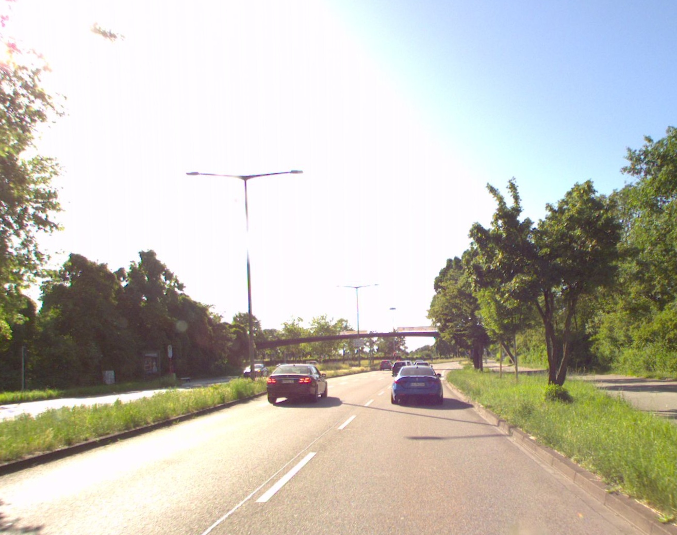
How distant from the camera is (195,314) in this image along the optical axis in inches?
2410

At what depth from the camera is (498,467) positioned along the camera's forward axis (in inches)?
263

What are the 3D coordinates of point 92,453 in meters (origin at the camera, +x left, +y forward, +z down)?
(4.29, 9.00, 3.26)

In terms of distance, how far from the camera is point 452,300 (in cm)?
4240

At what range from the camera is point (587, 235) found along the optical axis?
36.8ft

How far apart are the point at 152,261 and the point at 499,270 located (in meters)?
49.3

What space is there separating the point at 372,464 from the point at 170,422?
7.39 m

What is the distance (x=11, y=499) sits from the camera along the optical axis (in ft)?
19.7

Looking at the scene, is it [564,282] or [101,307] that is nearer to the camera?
[564,282]

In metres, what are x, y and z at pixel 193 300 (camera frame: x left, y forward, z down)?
(16.92, 62.80, 4.30)

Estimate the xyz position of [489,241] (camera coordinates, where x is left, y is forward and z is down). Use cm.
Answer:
(-397, 1292, -65)

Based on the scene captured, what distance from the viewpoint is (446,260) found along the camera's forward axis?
169ft

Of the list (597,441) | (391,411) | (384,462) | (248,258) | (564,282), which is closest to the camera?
(597,441)

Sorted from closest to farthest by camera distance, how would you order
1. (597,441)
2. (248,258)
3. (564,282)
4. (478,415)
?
(597,441) → (564,282) → (478,415) → (248,258)

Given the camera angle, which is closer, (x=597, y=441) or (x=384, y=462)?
(x=597, y=441)

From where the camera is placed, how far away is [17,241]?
9.62 m

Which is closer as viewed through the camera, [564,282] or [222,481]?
[222,481]

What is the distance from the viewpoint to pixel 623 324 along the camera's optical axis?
2960 centimetres

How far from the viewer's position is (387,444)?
352 inches

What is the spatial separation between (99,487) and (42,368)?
40306 mm

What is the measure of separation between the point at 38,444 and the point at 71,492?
9.14 ft

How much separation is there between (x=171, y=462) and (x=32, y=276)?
3.79m

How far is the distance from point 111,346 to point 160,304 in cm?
912
